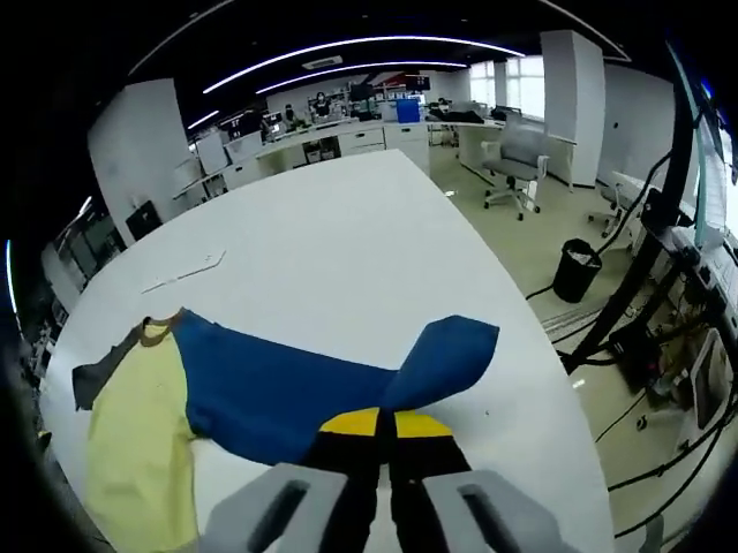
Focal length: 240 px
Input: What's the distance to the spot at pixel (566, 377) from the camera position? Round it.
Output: ~16 centimetres
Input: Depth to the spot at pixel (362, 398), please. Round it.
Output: ~18 centimetres
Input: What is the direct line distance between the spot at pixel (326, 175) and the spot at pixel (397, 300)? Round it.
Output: ~53 centimetres
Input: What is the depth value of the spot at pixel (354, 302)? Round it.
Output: ~27 centimetres
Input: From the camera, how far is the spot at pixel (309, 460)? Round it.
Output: ~6 centimetres
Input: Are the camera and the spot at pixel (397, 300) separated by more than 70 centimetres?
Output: No
